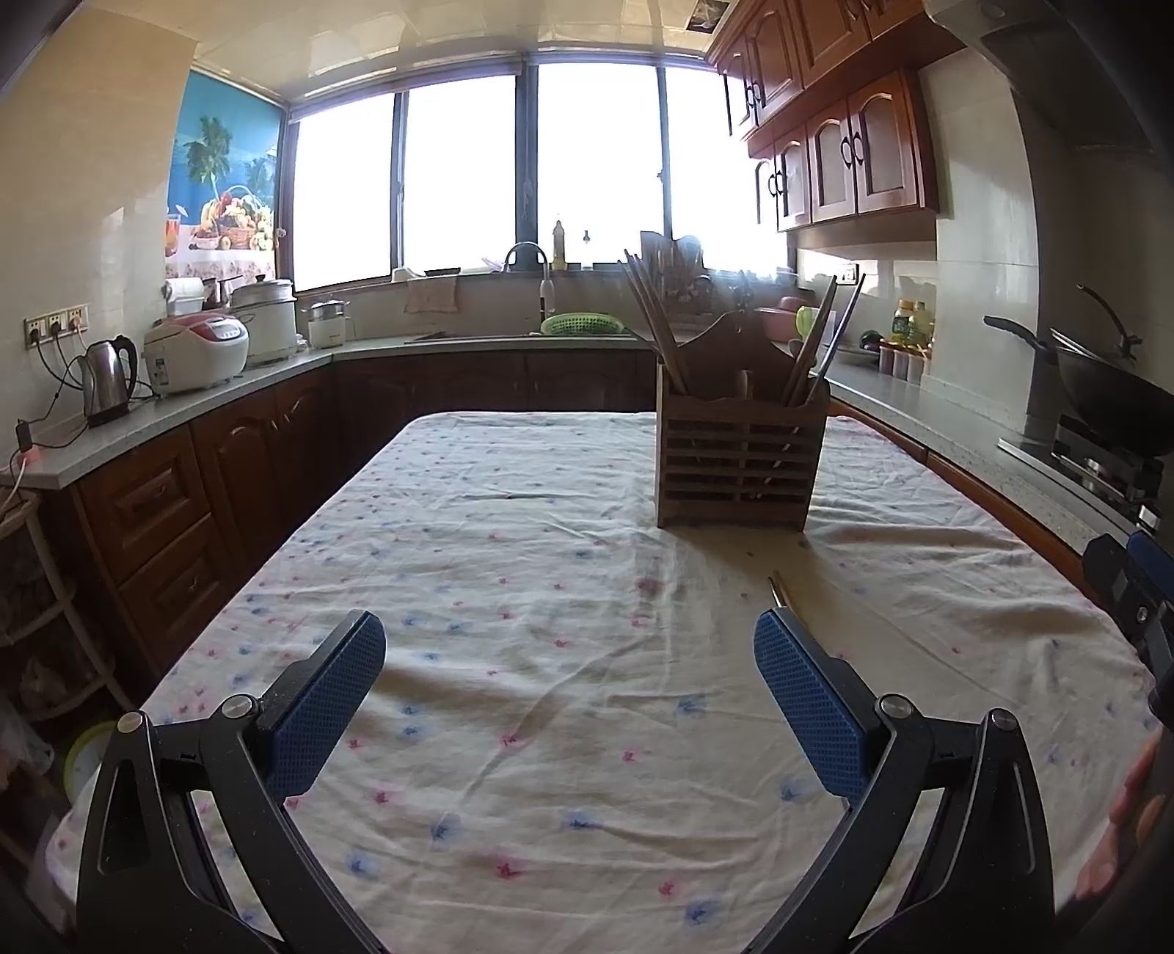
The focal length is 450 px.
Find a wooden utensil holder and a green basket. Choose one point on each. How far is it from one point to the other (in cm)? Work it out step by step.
Wooden utensil holder: at (731, 459), depth ≈ 35.8 cm
Green basket: at (580, 323), depth ≈ 146.4 cm
Offset in the image plane ≈ 52.2 cm
Depth offset = 146.4 - 35.8 = 110.6 cm
Total distance = sqrt(offset in the image plane^2 + depth offset^2) = sqrt(52.2^2 + 110.6^2) = 122.3 cm
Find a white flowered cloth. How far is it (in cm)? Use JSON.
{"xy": [569, 759], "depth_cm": 18.0}
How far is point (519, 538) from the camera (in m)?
0.367
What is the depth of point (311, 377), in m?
1.317
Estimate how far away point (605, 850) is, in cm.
13.6
